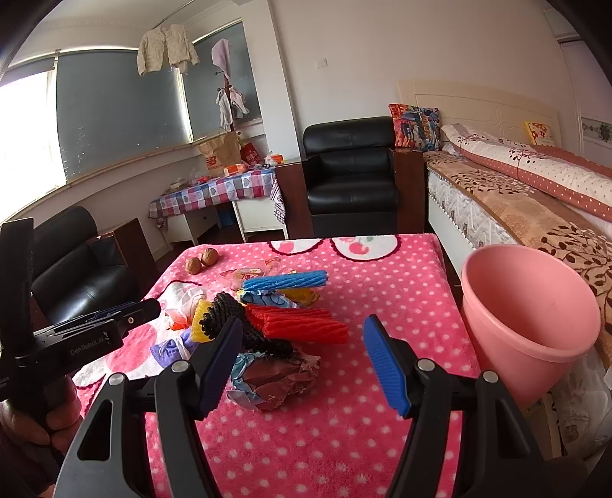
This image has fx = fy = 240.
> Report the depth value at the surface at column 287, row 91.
about 162.8 cm
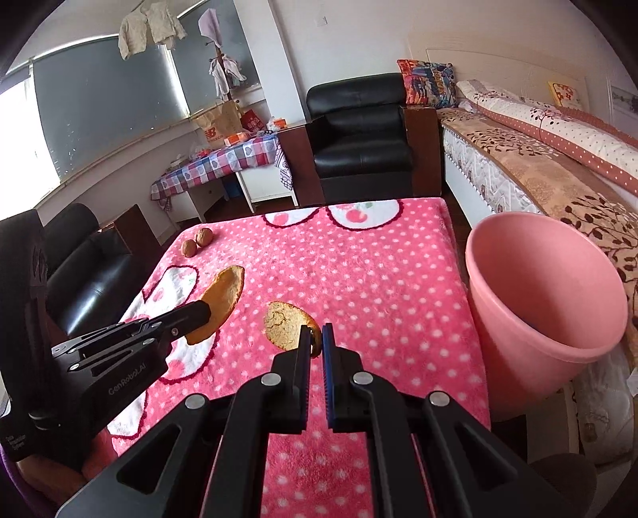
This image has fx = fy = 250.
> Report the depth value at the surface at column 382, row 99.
about 135.7 cm
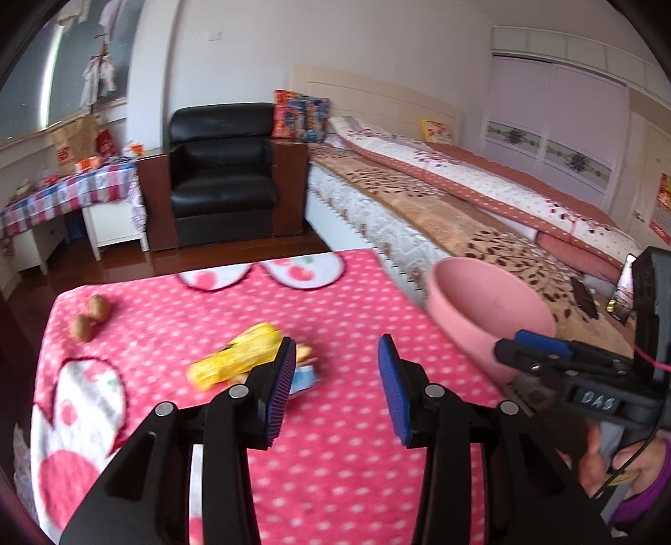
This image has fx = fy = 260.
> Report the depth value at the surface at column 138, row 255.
about 114.8 cm
